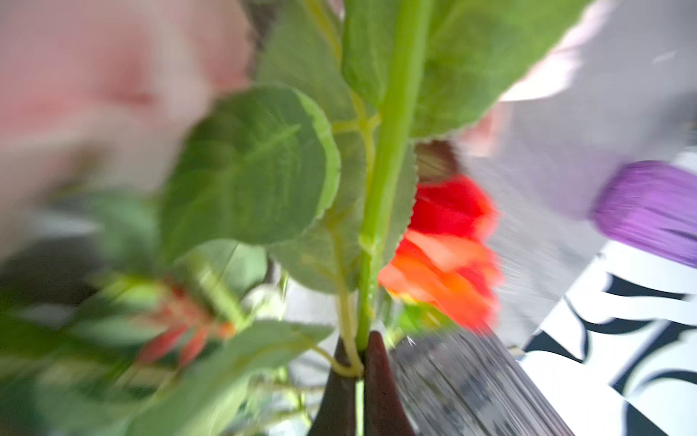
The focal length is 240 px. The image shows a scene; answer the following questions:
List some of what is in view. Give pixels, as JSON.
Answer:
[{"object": "green stem", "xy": [382, 181]}]

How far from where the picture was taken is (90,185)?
74mm

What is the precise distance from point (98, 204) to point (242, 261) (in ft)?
0.16

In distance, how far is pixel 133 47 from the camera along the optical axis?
0.215 feet

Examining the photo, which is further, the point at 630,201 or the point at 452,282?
the point at 630,201

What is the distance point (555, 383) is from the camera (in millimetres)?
560

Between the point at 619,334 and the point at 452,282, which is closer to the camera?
the point at 452,282

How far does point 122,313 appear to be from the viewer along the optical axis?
92 millimetres

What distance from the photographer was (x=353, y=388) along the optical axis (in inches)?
2.61

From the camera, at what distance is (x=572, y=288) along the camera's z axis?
0.58m

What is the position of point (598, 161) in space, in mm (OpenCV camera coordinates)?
(279, -50, 282)

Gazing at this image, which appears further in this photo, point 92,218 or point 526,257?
point 526,257

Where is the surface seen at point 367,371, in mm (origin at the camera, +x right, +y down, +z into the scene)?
(3, 45, 71)

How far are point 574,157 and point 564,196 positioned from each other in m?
0.05

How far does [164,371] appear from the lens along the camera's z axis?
0.10m

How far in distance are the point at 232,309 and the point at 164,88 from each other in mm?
81

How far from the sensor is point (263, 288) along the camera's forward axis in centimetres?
11.3
